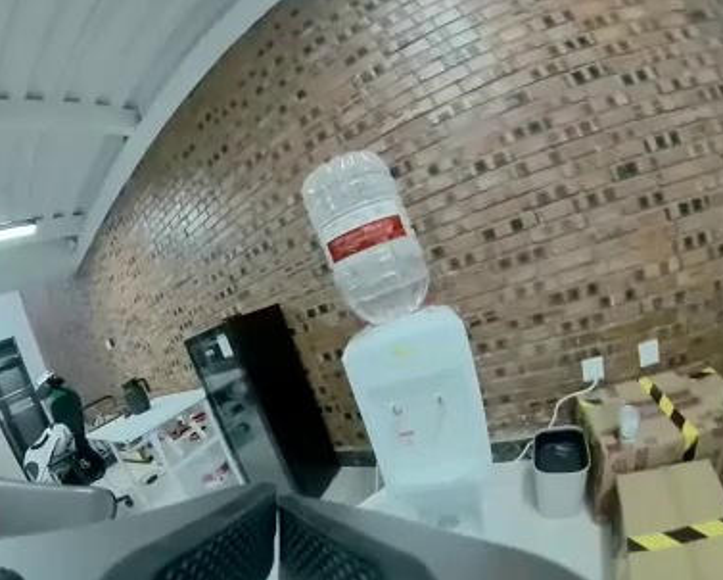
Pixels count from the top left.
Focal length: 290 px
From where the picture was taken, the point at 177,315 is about 173.0 cm away.
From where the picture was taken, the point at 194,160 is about 143.0 cm away.
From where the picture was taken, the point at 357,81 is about 110.5 cm away.
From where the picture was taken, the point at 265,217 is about 135.5 cm away.
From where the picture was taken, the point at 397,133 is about 110.7 cm away.
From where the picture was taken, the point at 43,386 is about 108.7 cm away.
